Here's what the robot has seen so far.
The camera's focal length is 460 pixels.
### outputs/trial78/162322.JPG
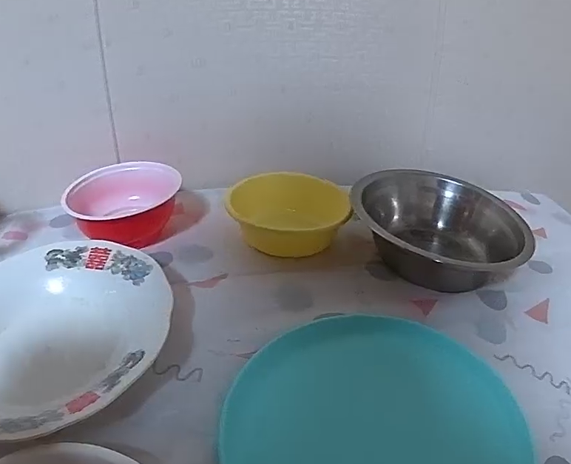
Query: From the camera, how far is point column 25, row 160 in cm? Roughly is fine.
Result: 45
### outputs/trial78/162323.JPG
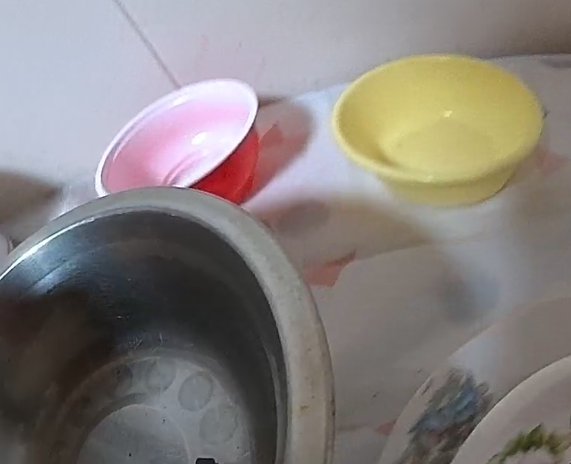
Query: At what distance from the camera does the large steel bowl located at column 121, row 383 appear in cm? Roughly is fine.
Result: 16
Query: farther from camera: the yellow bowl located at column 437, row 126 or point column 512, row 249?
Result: yellow bowl located at column 437, row 126
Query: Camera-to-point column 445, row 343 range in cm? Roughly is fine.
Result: 19
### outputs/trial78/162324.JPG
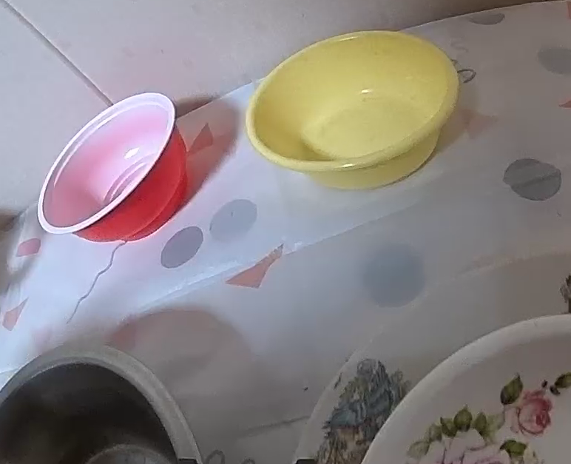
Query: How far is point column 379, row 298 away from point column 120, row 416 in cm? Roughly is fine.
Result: 14
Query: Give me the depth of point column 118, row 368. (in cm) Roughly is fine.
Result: 17
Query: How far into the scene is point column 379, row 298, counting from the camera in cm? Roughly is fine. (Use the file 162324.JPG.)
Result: 20
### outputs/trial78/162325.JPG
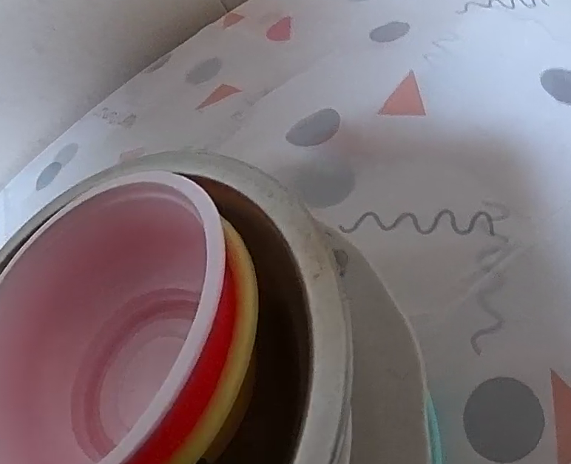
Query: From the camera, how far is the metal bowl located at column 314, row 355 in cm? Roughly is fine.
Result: 10
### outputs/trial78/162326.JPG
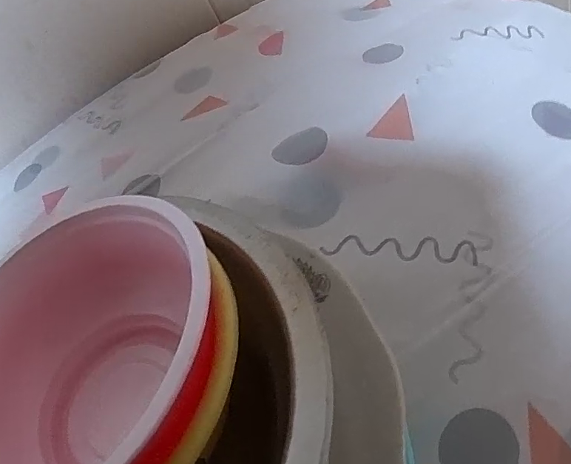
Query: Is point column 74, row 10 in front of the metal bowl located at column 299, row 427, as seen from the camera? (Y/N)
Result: N.
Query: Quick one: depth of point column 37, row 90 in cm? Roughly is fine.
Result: 37
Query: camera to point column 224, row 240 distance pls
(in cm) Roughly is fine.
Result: 14
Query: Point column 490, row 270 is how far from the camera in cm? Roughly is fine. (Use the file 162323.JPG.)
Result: 20
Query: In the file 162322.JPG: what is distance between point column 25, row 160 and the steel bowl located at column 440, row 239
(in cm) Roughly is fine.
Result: 46
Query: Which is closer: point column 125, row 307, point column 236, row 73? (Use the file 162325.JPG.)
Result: point column 125, row 307
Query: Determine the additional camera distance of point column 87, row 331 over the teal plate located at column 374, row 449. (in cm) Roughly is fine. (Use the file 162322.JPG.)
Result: 8
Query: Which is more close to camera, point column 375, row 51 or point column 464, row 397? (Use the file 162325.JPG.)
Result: point column 464, row 397
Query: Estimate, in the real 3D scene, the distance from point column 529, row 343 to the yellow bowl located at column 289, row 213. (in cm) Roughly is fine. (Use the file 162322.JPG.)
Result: 26
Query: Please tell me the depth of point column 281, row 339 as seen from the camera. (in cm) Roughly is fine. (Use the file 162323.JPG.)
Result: 10
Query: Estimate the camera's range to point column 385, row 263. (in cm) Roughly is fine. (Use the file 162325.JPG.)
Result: 19
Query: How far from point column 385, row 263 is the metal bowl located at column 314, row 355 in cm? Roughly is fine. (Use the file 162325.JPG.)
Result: 10
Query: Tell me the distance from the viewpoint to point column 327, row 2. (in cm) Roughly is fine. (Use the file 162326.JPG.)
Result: 36
